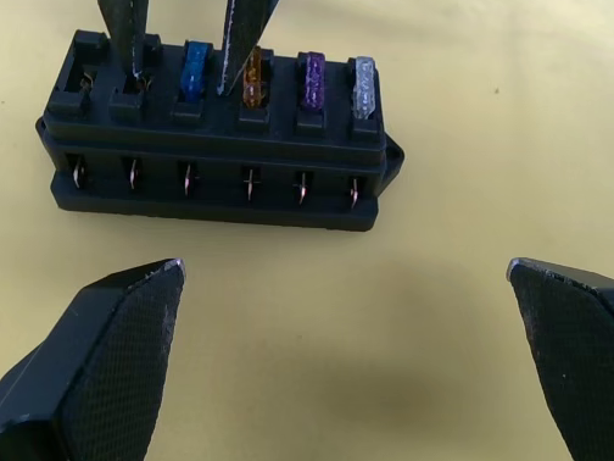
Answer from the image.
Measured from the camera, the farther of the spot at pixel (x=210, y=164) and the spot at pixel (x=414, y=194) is the spot at pixel (x=414, y=194).
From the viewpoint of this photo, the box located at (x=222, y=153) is 12.6 centimetres away.
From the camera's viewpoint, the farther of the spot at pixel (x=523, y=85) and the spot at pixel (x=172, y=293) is the spot at pixel (x=523, y=85).
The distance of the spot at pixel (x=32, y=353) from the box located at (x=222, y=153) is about 7.4 centimetres.
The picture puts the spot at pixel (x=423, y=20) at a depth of 20.8 centimetres.
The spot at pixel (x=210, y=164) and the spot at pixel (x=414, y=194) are 6.6 centimetres apart.
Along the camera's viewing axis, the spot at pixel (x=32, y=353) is 6.2 centimetres out.
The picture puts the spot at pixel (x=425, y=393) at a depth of 11.4 centimetres.
